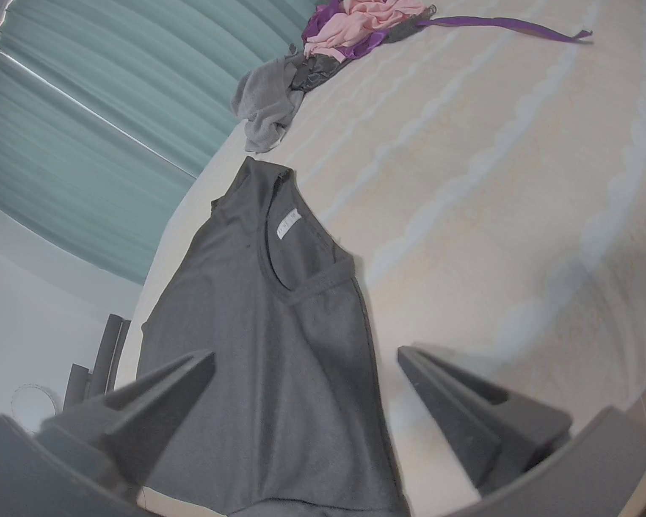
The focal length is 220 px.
Estimate how far from the lens point (245,326) is. In meters, please. Number only. 0.196
Estimate the distance that separates point (278,323) and point (432,371). In meters, please. Number only. 0.122
Checking: how far is point (423,194) from point (453,224)? In meters, please. Number only. 0.031
For this image, determine the depth of point (278,323). In meters, please. Number only. 0.169
what is distance of point (443,364) to the camera
In meters, please. Number only. 0.078
